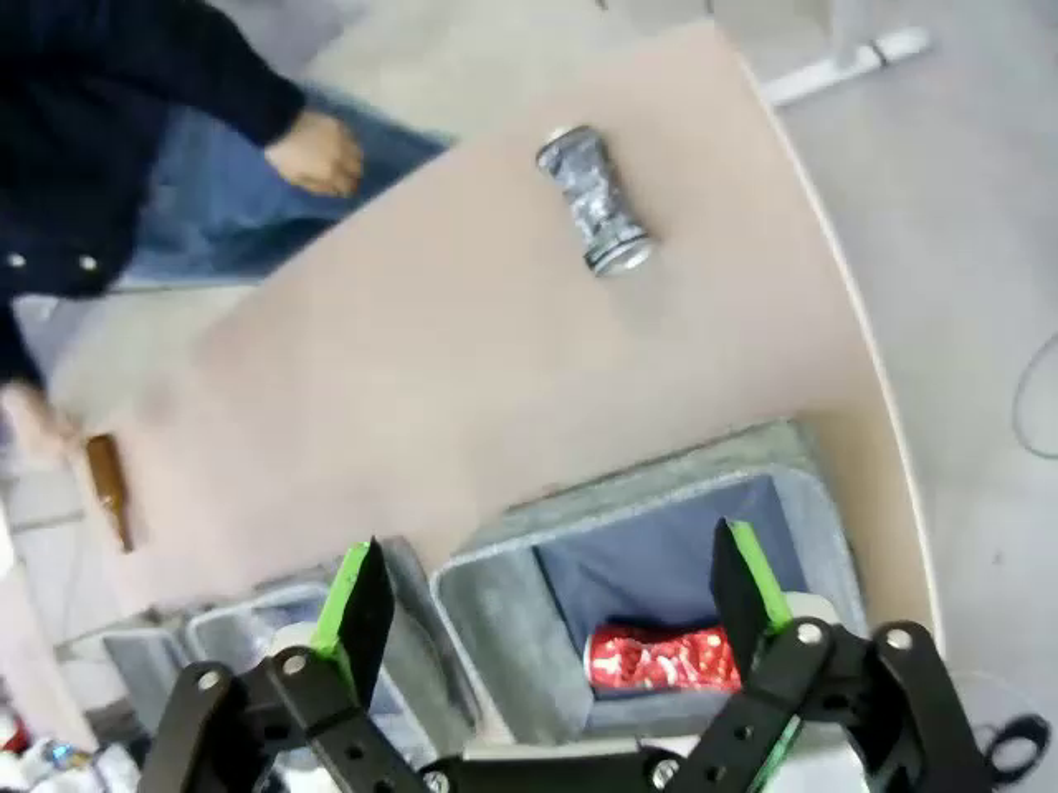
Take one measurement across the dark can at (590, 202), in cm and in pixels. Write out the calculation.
Real size ≈ 4.3 cm
Opposite edges: (571, 212), (624, 185)
Size in pixels = √((624 − 571)² + (212 − 185)²) = 59 px
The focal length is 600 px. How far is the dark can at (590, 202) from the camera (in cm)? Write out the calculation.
Distance from the camera = focal length × real size / size in pixels = 600 × 4.3 / 59 = 43.7 cm
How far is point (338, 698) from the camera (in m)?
0.09
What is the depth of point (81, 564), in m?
2.18
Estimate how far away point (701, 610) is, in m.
0.44
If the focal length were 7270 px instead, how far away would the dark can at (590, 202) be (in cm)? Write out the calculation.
Distance from the camera = focal length × real size / size in pixels = 7270 × 4.3 / 59 = 529.8 cm
